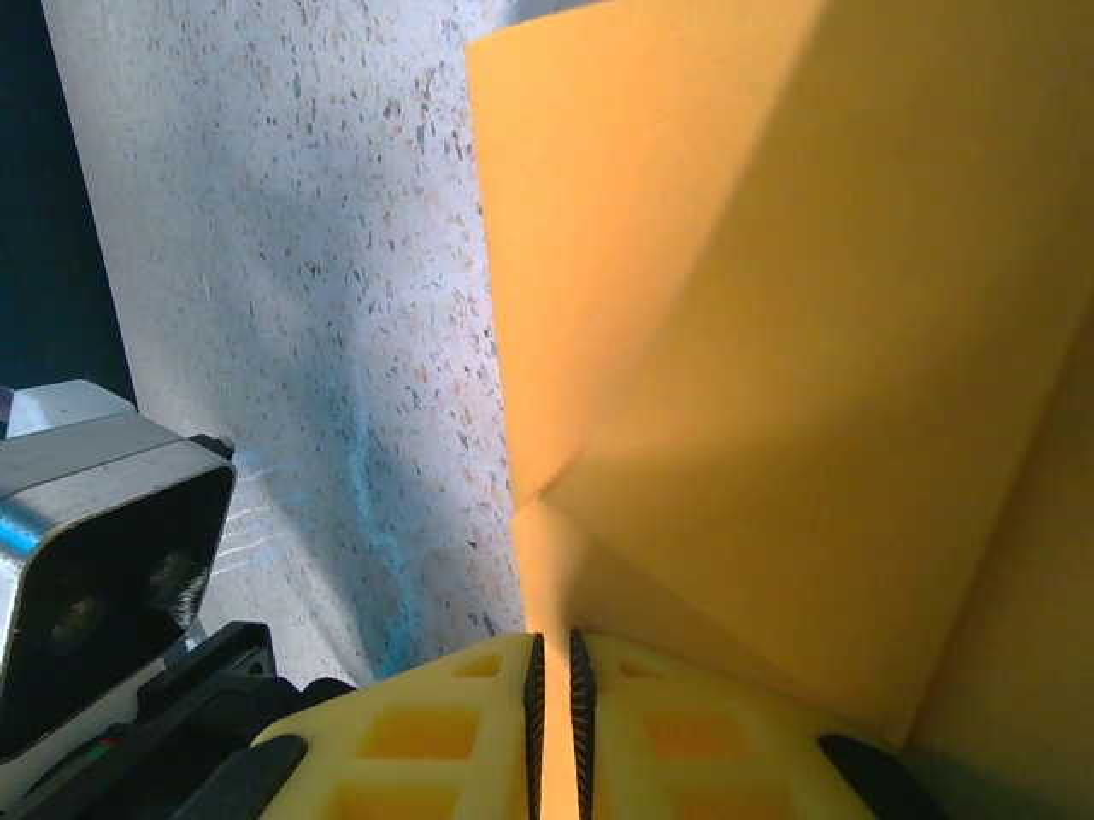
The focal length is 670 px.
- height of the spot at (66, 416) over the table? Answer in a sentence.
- Relative to the table, the height of the spot at (66, 416) is 0.05 m.
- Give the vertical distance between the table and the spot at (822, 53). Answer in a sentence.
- Measured up from the table, the spot at (822, 53) is at 0.00 m.
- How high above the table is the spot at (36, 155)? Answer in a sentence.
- The spot at (36, 155) is 0.02 m above the table.
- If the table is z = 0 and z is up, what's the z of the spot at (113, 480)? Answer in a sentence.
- Relative to the table, the height of the spot at (113, 480) is 0.05 m.
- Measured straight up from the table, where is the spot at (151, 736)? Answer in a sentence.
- Relative to the table, the height of the spot at (151, 736) is 0.06 m.
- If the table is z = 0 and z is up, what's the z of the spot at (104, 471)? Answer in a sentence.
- The spot at (104, 471) is 0.05 m above the table.
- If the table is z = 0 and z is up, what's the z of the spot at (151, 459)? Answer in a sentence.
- Measured up from the table, the spot at (151, 459) is at 0.04 m.
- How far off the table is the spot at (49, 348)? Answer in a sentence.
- Relative to the table, the height of the spot at (49, 348) is 0.05 m.
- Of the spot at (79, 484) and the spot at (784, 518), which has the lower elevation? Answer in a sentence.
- The one that's lower is the spot at (784, 518).
